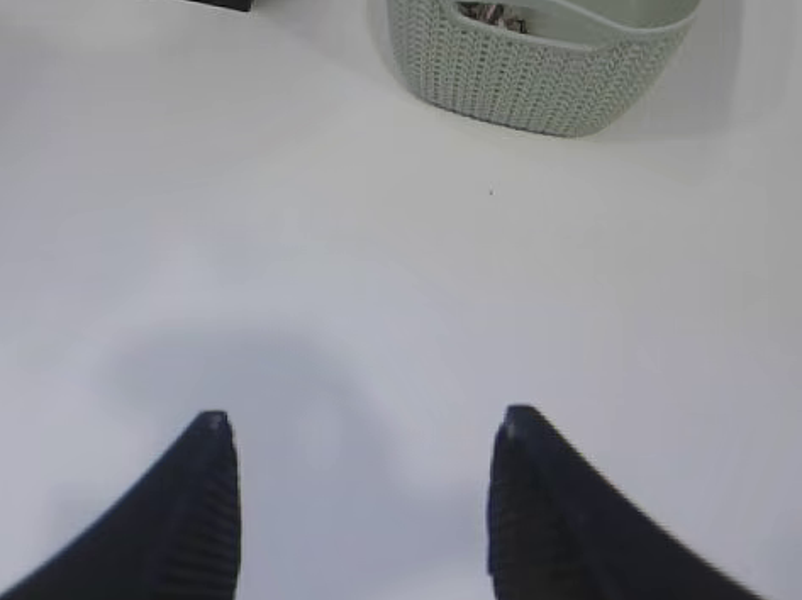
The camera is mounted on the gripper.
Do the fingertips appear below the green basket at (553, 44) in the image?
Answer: yes
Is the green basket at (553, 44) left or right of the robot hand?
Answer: right
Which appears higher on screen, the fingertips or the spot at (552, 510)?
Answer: the fingertips
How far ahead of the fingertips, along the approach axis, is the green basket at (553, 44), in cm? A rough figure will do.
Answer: 27 cm
